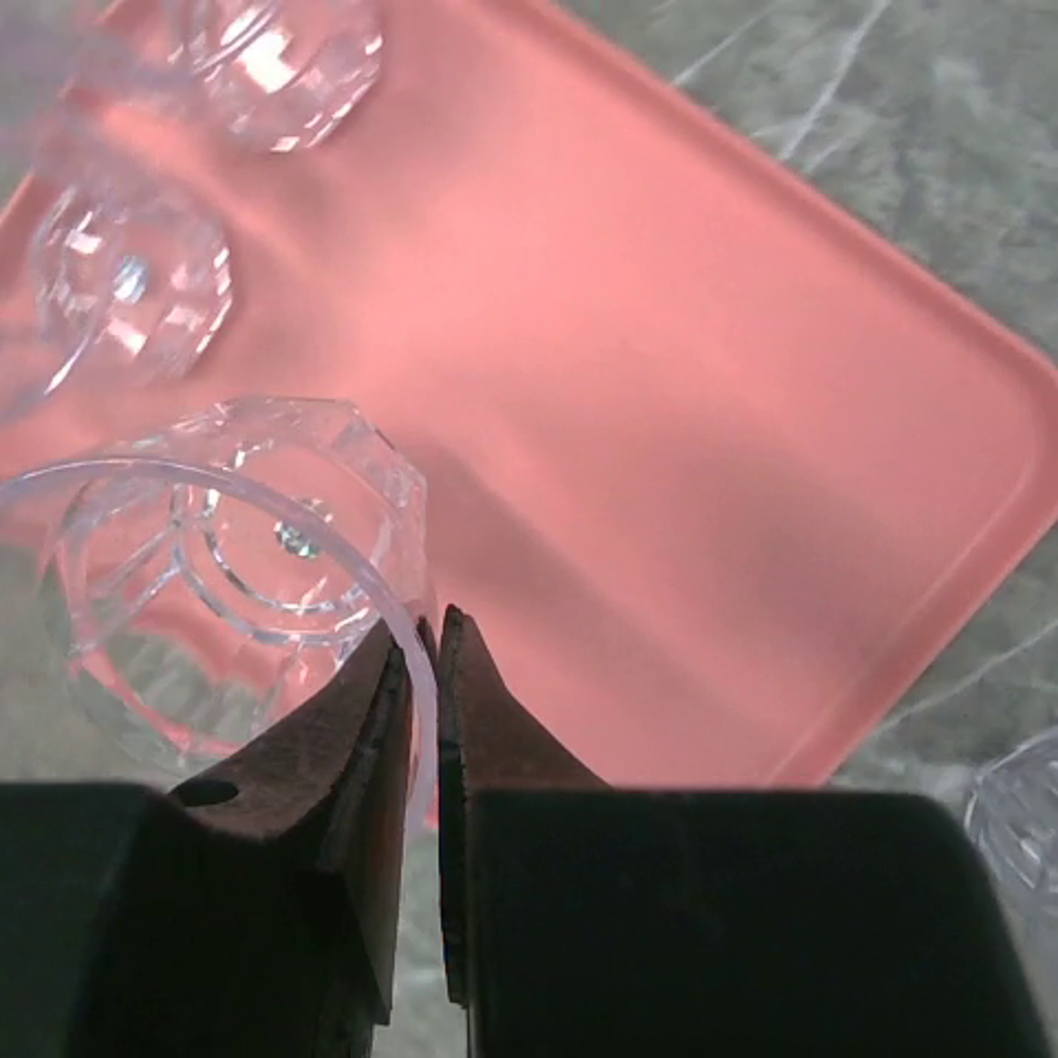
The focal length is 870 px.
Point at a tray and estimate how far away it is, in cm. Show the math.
Location: (737, 461)
Edge pixels: (443, 600), (672, 92)
Size in the image = sqrt((672 - 443)^2 + (600 - 92)^2) = 557 px
Physical size: about 16.2 cm
Distance from the camera = focal length * physical size / size in the image = 870 * 16.2 / 557 = 25.3 cm
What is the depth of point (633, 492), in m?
0.265
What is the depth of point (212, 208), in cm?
26.7
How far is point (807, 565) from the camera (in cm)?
26.2
